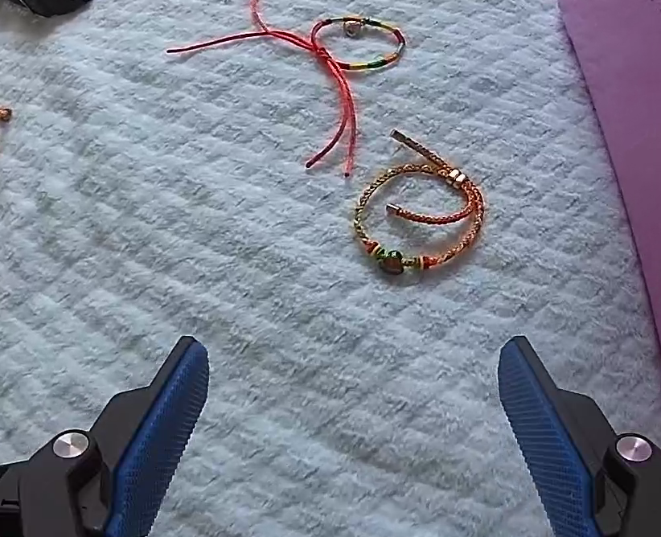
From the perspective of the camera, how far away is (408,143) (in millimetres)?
222

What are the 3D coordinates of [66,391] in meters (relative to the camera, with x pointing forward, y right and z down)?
(0.197, -0.120, 0.057)

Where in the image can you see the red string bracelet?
[343, 45]

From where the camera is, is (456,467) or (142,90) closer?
(456,467)

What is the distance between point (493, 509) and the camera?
167 millimetres

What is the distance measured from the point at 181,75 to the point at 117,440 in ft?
0.744

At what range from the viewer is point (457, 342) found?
19.3cm

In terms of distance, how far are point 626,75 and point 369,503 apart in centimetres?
21.0

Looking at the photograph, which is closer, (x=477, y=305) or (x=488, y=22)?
(x=477, y=305)

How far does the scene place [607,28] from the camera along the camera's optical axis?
0.617 feet

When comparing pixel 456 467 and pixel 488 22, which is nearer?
pixel 456 467

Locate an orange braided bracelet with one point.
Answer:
(420, 218)

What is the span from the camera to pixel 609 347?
18.4cm

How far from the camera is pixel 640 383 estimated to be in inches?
7.00

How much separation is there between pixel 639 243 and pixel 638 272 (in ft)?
0.042

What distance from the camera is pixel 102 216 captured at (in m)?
0.227

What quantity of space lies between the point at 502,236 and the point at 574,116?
85mm

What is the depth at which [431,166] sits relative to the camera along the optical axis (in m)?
0.222

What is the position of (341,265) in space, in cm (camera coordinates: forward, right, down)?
(20.8, 0.5, -0.1)
